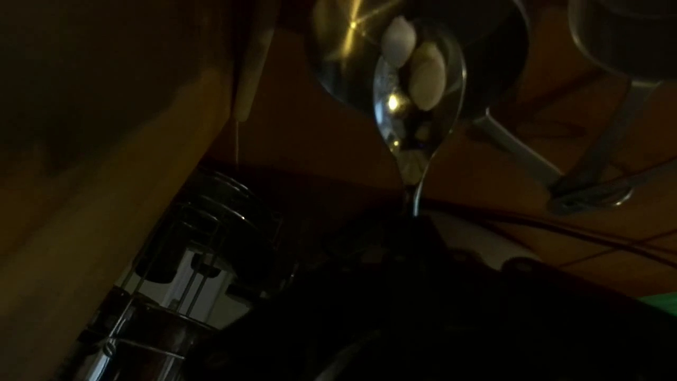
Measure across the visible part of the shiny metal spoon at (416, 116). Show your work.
Real span ≈ 3.1 cm
Opposite edges: (374, 110), (454, 123)
Apparent span = √((454 − 374)² + (123 − 110)²) = 81 px
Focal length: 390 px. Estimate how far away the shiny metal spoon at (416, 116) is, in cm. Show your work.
Depth = focal length × real span / apparent span = 390 × 3.1 / 81 = 14.9 cm
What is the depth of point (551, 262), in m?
0.343
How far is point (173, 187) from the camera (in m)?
0.250
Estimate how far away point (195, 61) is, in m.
0.191
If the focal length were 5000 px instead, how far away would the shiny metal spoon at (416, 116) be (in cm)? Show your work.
Depth = focal length × real span / apparent span = 5000 × 3.1 / 81 = 191.4 cm
